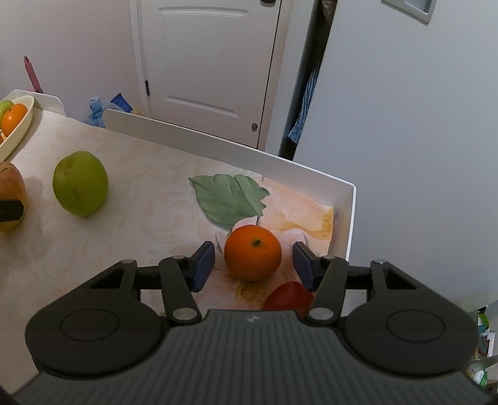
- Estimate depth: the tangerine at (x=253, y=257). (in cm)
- 14.1cm.
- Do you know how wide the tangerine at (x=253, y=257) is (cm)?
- 3.8cm.
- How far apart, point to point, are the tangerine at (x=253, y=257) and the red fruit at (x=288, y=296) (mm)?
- 33mm.
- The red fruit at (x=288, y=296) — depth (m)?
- 0.129m.
